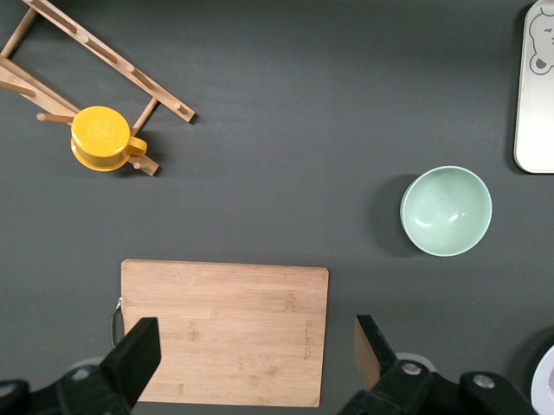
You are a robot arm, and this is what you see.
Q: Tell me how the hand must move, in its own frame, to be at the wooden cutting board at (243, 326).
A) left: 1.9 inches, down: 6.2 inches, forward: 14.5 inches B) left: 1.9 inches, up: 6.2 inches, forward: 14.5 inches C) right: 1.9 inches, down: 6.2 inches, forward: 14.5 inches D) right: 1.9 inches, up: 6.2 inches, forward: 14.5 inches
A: A
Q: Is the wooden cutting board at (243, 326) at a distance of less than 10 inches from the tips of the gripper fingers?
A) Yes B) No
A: B
